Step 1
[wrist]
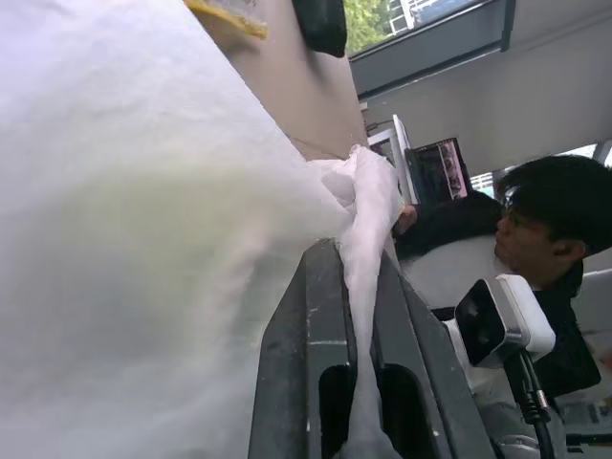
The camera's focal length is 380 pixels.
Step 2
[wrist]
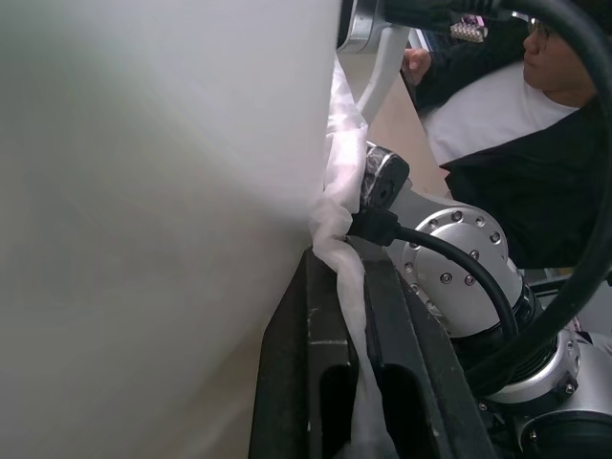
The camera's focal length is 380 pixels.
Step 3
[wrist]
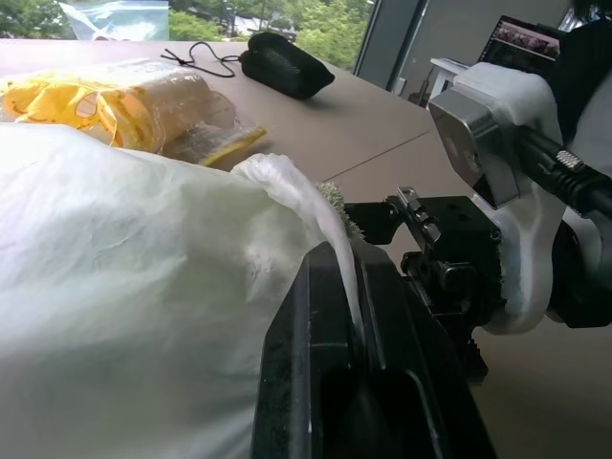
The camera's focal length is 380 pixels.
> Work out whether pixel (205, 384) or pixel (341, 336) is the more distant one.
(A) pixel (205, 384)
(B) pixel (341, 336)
(A) pixel (205, 384)
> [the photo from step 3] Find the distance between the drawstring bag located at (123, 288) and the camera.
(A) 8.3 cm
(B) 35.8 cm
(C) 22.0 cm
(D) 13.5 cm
(A) 8.3 cm
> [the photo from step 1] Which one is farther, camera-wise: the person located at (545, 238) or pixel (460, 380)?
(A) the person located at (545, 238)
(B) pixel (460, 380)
(A) the person located at (545, 238)
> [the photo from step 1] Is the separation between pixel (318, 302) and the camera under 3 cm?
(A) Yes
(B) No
(B) No
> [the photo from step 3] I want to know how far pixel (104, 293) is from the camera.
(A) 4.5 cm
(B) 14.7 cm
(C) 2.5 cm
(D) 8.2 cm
(D) 8.2 cm
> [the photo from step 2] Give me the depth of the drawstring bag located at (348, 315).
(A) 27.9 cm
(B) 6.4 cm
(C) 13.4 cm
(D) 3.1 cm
(B) 6.4 cm
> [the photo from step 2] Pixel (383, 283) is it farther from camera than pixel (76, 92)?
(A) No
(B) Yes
(A) No
